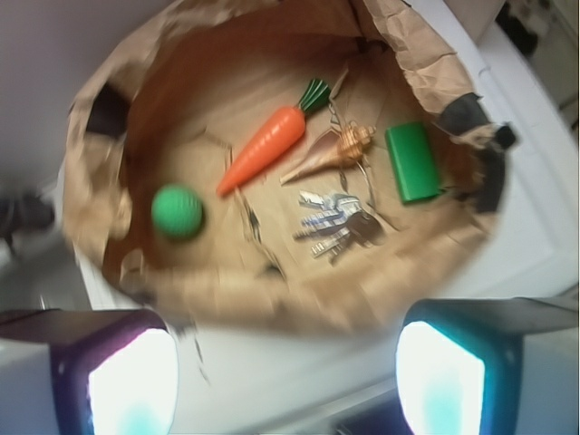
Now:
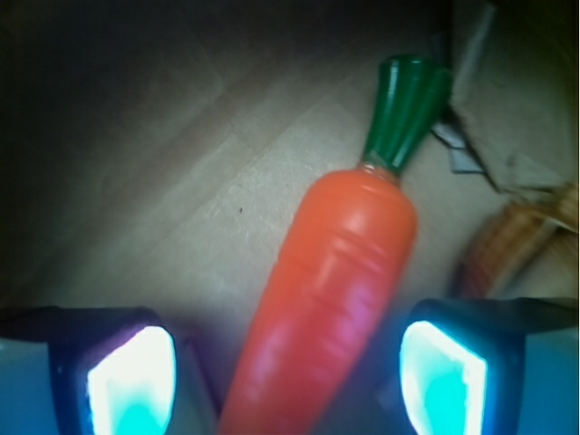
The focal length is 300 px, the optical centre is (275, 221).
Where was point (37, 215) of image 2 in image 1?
[195, 95]
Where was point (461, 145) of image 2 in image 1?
[335, 113]
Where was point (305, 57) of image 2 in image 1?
[296, 70]
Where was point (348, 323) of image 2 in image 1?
[273, 142]
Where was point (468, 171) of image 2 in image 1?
[334, 122]
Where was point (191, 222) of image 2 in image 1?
[241, 113]
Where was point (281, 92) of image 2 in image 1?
[284, 80]
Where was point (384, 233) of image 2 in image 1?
[291, 124]
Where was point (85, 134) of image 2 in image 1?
[218, 74]
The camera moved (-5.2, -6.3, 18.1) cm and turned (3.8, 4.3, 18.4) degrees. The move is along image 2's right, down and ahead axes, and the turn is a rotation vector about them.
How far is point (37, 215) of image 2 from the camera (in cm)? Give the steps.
Same point in image 1: (195, 95)
Lens distortion: too large to triangulate
Depth ≈ 8.2 cm
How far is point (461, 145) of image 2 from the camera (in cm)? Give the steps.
Same point in image 1: (335, 113)
Lens distortion: too large to triangulate
Depth ≈ 8.6 cm
